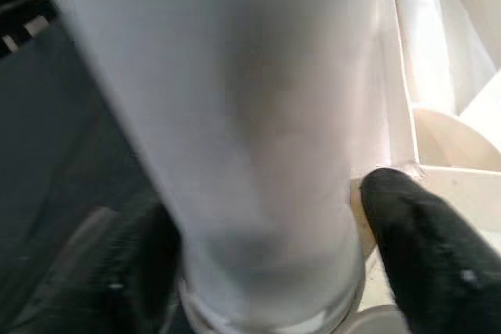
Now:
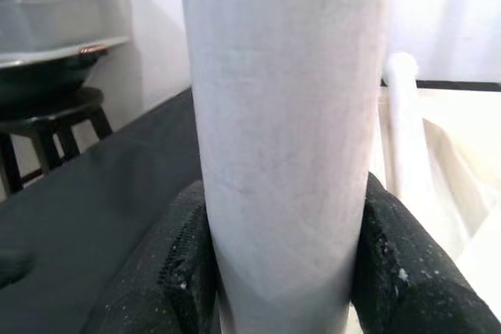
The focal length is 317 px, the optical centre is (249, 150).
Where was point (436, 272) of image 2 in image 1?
on the gripper
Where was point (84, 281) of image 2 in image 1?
[22, 203]
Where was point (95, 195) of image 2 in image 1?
[31, 110]
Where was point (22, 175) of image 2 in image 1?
out of view
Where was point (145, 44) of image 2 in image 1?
out of view
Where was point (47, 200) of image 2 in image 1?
out of view
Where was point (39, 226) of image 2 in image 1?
out of view
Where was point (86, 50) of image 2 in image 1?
out of view
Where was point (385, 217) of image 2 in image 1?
on the gripper
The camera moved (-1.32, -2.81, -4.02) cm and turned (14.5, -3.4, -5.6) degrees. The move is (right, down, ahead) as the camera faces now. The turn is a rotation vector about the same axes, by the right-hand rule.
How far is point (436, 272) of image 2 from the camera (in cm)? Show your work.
In image 1: it moves with the camera, so can't triangulate
Depth ≈ 5.7 cm
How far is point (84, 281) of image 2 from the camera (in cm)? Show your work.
In image 1: (22, 203)
Lens distortion: small
Without the rotation = (22, 203) rotated by (-14.5, 3.4, 5.6) degrees = (27, 264)
Parallax in x = 27 − 84 = -57 px
Pixels from centre = 27 − 249 = -222 px
Depth = (focal length × move right − pixels from centre × move ahead) ÷ parallax = (317 × (-1.32) − (-222) × (-4.02)) ÷ (-57) = (-418.44 − 892.44) ÷ (-57) = -1310.88 ÷ (-57) = 23.0 cm
